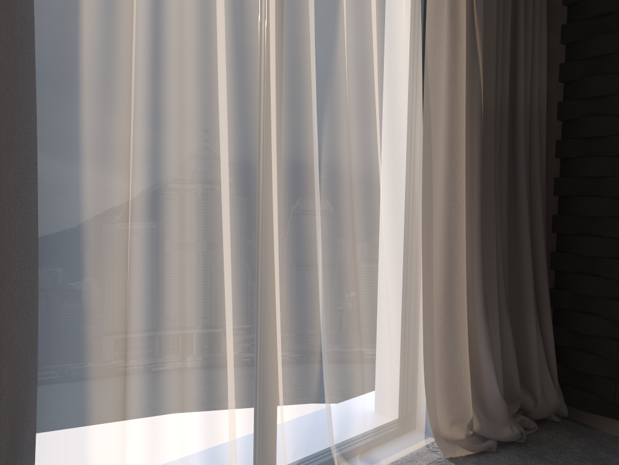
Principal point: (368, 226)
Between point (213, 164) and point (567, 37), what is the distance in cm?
209

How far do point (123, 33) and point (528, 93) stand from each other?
2.06 meters

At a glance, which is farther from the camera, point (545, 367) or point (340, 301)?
point (545, 367)

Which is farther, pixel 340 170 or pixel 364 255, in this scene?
pixel 364 255

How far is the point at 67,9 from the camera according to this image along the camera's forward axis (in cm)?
129

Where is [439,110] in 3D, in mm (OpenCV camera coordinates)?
(309, -501, 2288)

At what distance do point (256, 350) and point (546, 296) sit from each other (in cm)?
170

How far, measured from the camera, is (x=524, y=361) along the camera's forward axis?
2.68 meters

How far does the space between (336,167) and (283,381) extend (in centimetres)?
79

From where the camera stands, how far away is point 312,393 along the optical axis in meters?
1.89

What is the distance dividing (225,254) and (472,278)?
4.07ft

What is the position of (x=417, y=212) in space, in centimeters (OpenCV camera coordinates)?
(21, -6, 229)

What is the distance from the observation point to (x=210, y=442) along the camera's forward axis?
1.63 m

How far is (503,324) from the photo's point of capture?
8.46ft

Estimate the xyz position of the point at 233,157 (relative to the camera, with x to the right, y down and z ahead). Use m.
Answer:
(-0.43, -0.22, 1.69)

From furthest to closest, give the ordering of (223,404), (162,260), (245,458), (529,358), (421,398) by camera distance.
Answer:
(529,358), (421,398), (245,458), (223,404), (162,260)

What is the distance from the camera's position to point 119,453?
4.68 feet

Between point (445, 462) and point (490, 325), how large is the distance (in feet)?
2.12

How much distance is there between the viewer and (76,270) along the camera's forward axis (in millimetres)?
1340

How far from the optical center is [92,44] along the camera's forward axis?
1.34 metres

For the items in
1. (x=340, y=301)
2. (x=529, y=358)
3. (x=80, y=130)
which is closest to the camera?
(x=80, y=130)

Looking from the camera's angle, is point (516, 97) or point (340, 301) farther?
point (516, 97)

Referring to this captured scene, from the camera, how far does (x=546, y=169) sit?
2980mm
